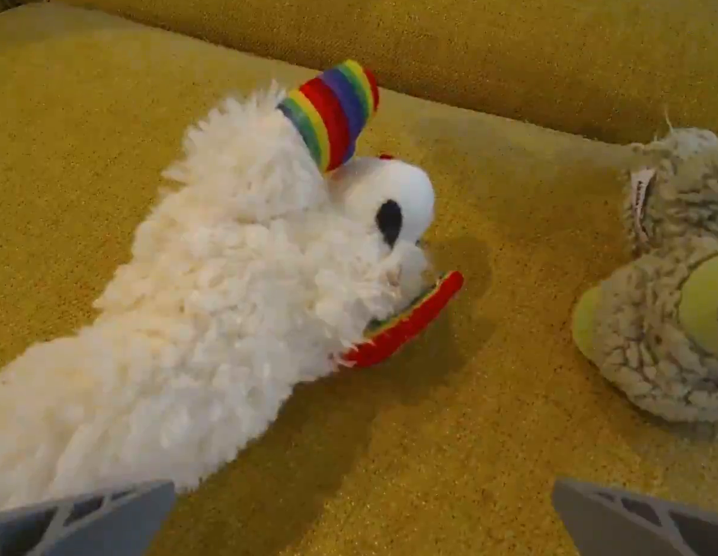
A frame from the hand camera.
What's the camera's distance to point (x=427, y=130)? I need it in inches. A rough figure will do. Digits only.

11

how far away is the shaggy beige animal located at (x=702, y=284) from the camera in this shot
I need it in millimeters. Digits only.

154

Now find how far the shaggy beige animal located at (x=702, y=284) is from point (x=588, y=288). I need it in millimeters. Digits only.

57

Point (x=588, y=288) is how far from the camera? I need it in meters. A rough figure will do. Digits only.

0.21

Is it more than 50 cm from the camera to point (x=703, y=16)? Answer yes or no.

No

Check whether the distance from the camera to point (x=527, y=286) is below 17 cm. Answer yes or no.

No

